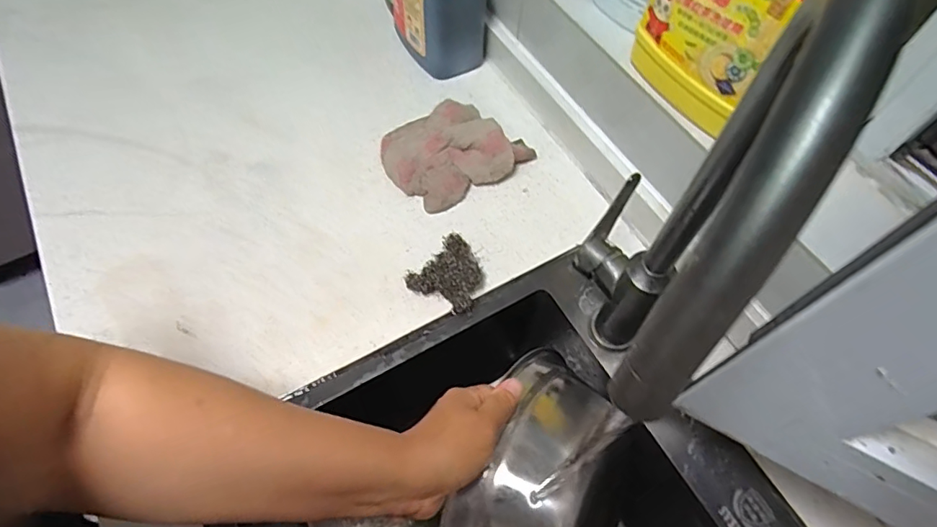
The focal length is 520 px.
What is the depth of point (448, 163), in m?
0.591
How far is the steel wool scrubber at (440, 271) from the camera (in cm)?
53.5
